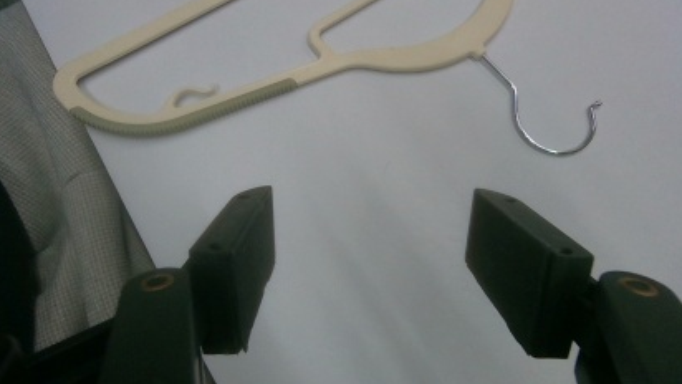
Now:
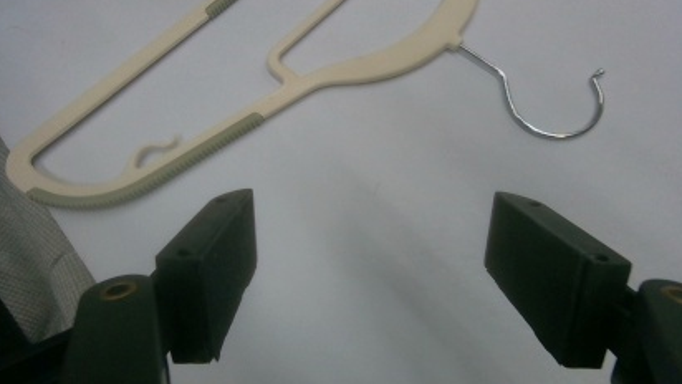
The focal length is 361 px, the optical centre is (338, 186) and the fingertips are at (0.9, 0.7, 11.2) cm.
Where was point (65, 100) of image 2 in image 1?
[115, 32]
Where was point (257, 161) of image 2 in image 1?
[283, 122]
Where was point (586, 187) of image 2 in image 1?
[567, 200]
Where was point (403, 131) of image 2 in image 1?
[418, 122]
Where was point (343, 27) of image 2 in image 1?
[382, 17]
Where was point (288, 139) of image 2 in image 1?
[316, 109]
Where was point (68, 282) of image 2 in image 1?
[80, 199]
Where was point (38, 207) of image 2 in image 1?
[64, 126]
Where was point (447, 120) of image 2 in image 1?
[459, 119]
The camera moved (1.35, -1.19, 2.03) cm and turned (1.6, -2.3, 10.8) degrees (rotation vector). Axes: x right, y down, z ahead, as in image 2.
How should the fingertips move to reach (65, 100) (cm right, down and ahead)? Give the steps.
In image 1: (115, 32)
Lens distortion: small
Corrected for the turn = (115, 32) rotated by (-1.6, 2.3, -10.8) degrees = (114, 89)
Shift in x = 114 - 65 = 49 px
Pixels from centre = 114 - 338 = -224 px
Depth = (focal length * move right - pixels from centre * move ahead) / shift = (361 * 1.35 - (-224) * 2.03) / 49 = (487.35 - (-454.72)) / 49 = 942.07 / 49 = 19.2 cm
Right of the camera ~ -14.7 cm
Down from the camera ~ -4.7 cm
Offset = (right, down, depth) - fingertips = (-14.7, -4.7, 19.2) - (0.9, 0.7, 11.2) = (-15.6, -5.4, 8.0) cm
Would closing now pinch that exact spot? no
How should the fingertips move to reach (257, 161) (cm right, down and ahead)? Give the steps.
In image 1: (283, 122)
Lens distortion: small
Corrected for the turn = (283, 122) rotated by (-1.6, 2.3, -10.8) degrees = (288, 143)
Shift in x = 288 - 257 = 31 px
Pixels from centre = 288 - 338 = -50 px
Depth = (focal length * move right - pixels from centre * move ahead) / shift = (361 * 1.35 - (-50) * 2.03) / 31 = (487.35 - (-101.5)) / 31 = 588.85 / 31 = 19.0 cm
Right of the camera = (x - centre x) * depth / focal length = (257 - 338) * 19.0 / 361 = -4.3 cm
Down from the camera = (y - centre y) * depth / focal length = (161 - 186) * 19.0 / 361 = -1.3 cm
Offset = (right, down, depth) - fingertips = (-4.3, -1.3, 19.0) - (0.9, 0.7, 11.2) = (-5.2, -2.0, 7.8) cm
Would closing now pinch that exact spot? no
